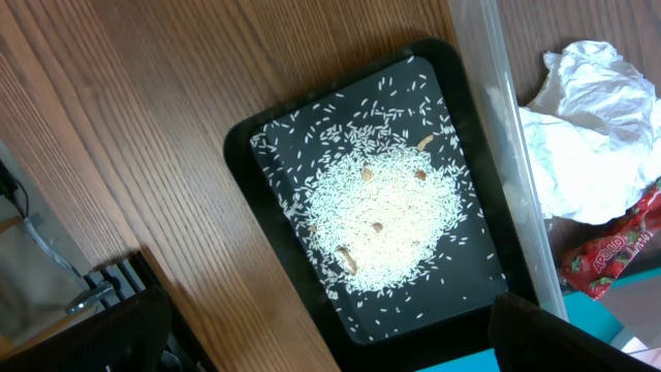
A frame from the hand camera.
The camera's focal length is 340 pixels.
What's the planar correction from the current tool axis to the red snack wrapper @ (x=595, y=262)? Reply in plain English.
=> The alignment correction needed for the red snack wrapper @ (x=595, y=262) in the end effector's frame is 220 millimeters right and 110 millimeters down.
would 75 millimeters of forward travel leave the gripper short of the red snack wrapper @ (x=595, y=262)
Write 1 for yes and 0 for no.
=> 1
